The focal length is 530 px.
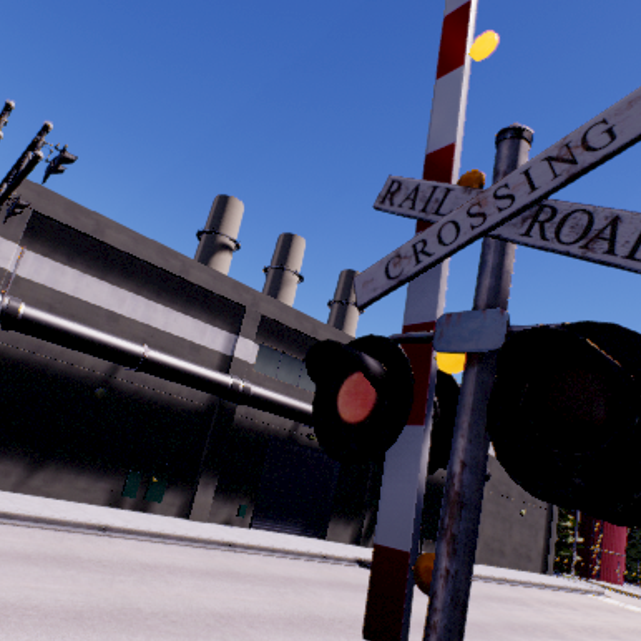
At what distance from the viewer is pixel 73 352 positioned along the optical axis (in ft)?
66.1

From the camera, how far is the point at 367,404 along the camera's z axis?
298 centimetres

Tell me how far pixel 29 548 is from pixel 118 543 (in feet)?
11.6

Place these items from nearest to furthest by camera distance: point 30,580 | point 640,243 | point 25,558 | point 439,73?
point 640,243
point 439,73
point 30,580
point 25,558

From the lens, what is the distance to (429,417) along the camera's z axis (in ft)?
9.80

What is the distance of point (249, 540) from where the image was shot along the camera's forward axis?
70.1 feet

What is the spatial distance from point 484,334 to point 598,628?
88.0ft

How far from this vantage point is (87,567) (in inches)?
486

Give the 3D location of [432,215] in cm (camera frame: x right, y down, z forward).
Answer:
(69, -65, 334)

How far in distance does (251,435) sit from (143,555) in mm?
10551

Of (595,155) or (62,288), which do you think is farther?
(62,288)

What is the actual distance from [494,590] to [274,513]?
38.8 feet

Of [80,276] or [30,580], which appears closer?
[30,580]

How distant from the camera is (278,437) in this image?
26470 millimetres

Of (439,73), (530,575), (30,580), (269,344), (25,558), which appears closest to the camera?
(439,73)

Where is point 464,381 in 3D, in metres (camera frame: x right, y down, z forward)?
(0.74, 0.32, 2.81)

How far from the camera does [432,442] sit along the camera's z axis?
126 inches

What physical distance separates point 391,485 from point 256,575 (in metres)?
15.3

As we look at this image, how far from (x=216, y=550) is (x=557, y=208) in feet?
62.4

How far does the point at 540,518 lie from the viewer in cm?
4325

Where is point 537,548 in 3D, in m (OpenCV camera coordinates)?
(16.90, 17.99, 42.58)

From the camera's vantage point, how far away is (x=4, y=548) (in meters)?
12.1

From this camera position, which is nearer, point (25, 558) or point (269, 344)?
point (25, 558)
